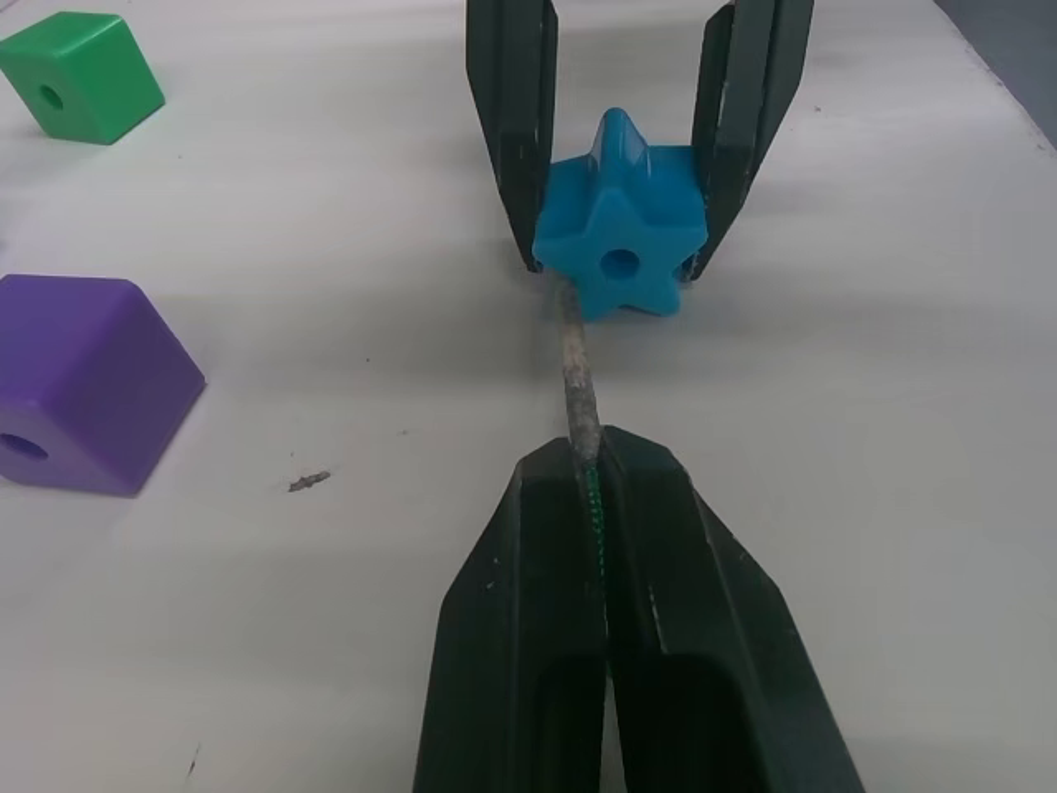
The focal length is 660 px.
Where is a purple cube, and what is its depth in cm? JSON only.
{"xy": [101, 384], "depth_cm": 11.1}
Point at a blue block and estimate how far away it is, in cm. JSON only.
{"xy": [621, 218], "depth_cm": 11.8}
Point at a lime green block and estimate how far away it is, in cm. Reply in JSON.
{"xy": [78, 70], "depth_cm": 19.3}
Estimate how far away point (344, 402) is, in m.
0.13
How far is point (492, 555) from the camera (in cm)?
7.2
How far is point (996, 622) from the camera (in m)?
0.09
